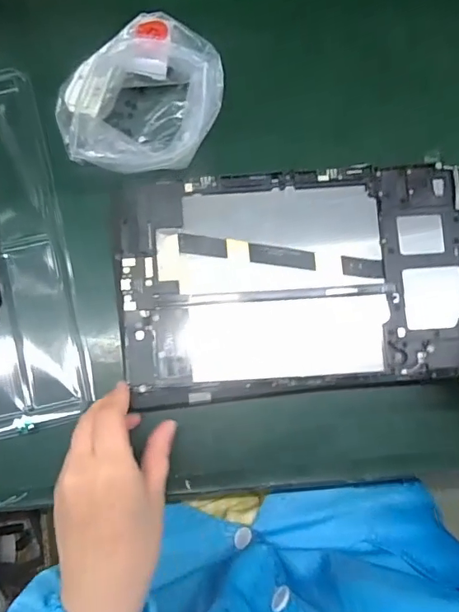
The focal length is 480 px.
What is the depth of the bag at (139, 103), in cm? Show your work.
Endpoints: (58, 93), (223, 93)
Real span ≈ 12.0 cm
Apparent span = 223 − 58 = 165 px
Depth = focal length × real span ÷ apparent span = 480 × 12.0 ÷ 165 = 34.9 cm
